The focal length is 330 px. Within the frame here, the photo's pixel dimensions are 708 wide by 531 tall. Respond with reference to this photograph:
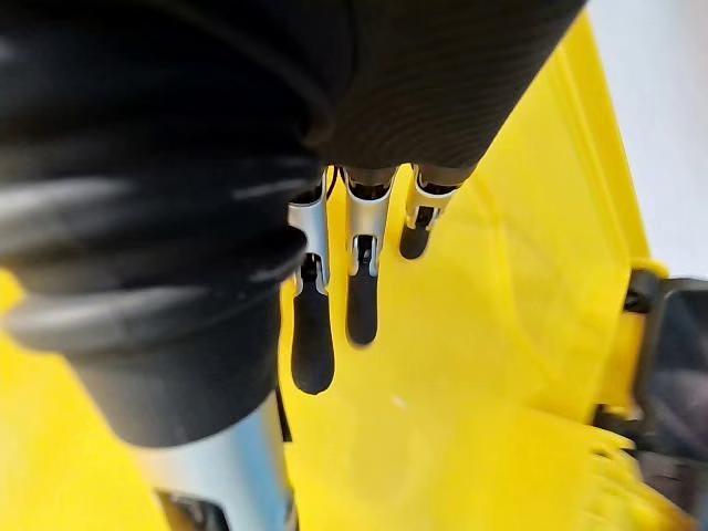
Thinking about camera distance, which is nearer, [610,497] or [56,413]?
[56,413]

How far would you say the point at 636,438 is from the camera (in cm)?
19.3

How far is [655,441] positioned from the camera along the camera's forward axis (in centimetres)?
18.8

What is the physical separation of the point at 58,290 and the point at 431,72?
62mm

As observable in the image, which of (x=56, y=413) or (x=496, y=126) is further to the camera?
(x=56, y=413)

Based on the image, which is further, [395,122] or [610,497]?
[610,497]

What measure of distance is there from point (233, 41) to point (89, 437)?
0.432ft

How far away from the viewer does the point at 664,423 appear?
19.1cm

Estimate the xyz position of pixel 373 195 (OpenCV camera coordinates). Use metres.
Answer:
(0.011, -0.029, 0.118)

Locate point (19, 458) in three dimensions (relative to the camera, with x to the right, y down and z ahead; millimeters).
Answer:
(-105, 59, 105)

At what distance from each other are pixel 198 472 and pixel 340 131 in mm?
67

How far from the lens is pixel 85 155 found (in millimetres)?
38

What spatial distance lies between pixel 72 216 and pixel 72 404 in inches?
4.08

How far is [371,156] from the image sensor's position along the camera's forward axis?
0.245ft

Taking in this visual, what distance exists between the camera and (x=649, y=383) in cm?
19.9

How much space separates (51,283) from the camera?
4.4cm

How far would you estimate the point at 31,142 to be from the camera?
0.036 m

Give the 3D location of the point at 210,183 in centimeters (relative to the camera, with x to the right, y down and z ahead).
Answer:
(-1.8, -1.3, 4.4)

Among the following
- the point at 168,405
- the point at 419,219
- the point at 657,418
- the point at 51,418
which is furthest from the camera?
the point at 657,418

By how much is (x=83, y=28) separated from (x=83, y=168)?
14 mm

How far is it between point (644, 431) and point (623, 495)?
46 mm

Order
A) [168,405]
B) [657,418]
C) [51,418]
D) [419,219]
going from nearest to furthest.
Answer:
1. [168,405]
2. [51,418]
3. [419,219]
4. [657,418]

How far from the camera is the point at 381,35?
4.3 cm
